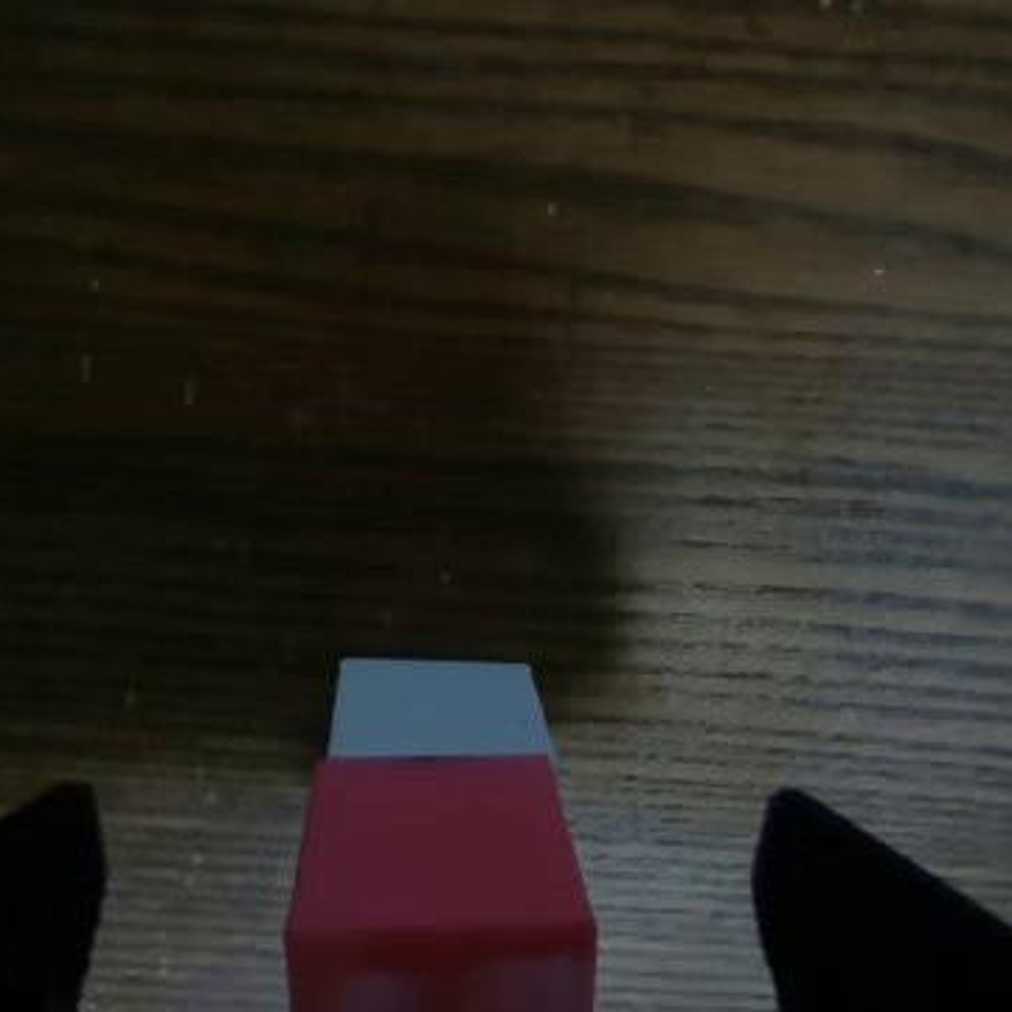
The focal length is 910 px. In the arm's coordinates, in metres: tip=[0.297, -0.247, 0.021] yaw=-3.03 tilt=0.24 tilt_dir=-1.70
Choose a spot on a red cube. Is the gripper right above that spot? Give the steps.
Red cube: pixel (439, 926)
Going straight down, the gripper lands at: (420, 843)
Gap right in the picture ≈ 0.001 m
Gap up in the picture ≈ 0.005 m (measured in the arm's xy plane; from this camera angle, the point appears below the landing spot)
Picture right, in the arm's axes = (cos(yaw), sin(yaw)) = (cos(-3.03), sin(-3.03)) = (-0.994, -0.111)
Picture up, in the arm's axes = (-sin(yaw), cos(yaw)) = (0.111, -0.994)
Move = gap right × picture right + gap up × picture up = 0.001 × (-0.994, -0.111) + 0.005 × (0.111, -0.994) = (0.000, -0.005) m
New position = tip + move = (0.297, -0.247) + (0.000, -0.005) = (0.297, -0.252) m
Distance to move = √(0.000² + (-0.005)²) = 0.005 m
Lined up (within 0.02 m)? 0.005 < 0.02, so yes
